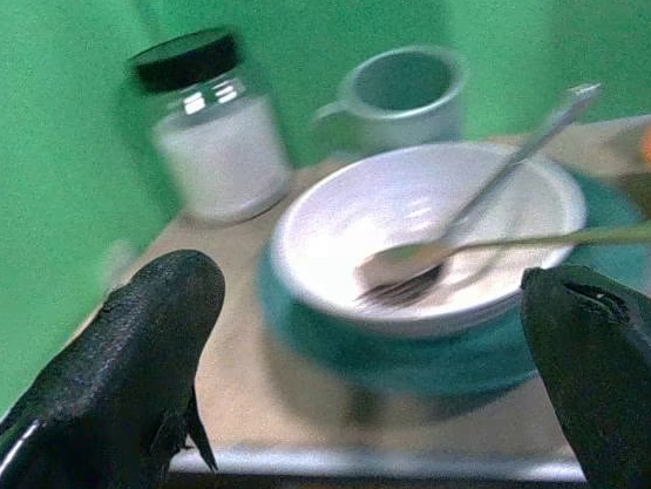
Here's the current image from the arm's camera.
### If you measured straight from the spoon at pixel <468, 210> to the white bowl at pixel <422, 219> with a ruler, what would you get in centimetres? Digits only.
3

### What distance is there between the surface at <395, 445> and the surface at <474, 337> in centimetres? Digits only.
7

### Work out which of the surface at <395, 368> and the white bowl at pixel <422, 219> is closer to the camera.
surface at <395, 368>

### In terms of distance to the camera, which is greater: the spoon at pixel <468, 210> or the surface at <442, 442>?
spoon at pixel <468, 210>

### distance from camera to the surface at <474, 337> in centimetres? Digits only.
24

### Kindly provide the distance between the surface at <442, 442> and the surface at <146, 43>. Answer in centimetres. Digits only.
41

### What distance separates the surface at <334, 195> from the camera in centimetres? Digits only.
30

